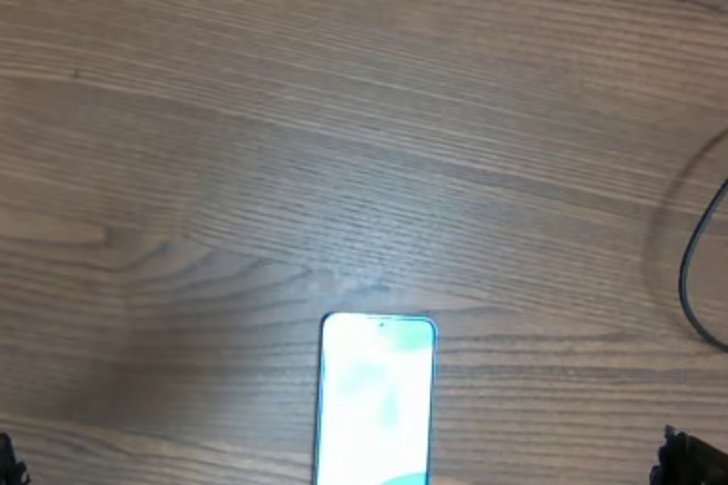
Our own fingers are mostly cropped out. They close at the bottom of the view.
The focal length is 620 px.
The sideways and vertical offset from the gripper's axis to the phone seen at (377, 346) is 3.6 cm to the right and 16.1 cm down.
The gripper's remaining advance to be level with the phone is 26.4 cm.
